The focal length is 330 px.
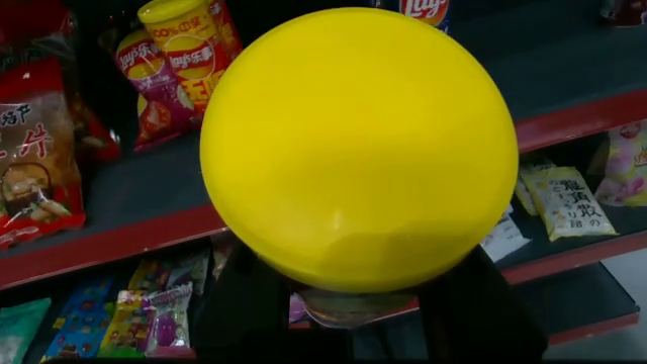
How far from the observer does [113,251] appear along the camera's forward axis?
0.435 meters

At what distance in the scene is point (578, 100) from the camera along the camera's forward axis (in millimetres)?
405

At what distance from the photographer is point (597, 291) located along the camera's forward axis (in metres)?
1.023

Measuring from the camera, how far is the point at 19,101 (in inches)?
18.94

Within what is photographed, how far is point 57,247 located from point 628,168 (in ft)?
3.403

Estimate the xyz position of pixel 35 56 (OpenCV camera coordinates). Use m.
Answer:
(-0.446, -0.206, 0.509)

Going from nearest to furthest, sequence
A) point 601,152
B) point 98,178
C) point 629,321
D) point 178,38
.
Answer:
point 178,38
point 98,178
point 601,152
point 629,321

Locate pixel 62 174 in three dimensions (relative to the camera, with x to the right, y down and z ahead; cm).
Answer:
(-36.9, -2.1, 46.2)

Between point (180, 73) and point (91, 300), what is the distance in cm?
77.6

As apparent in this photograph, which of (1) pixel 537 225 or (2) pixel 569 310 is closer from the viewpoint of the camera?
(1) pixel 537 225

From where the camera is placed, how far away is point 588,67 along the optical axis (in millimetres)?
447

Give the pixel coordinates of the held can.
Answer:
(360, 142)

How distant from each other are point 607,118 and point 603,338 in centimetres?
97.2

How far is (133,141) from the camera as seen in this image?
565mm

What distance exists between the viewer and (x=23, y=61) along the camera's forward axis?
19.90 inches

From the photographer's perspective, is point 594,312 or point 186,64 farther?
point 594,312

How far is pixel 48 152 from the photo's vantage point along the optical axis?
46.1 cm

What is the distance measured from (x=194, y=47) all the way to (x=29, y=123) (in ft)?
1.053
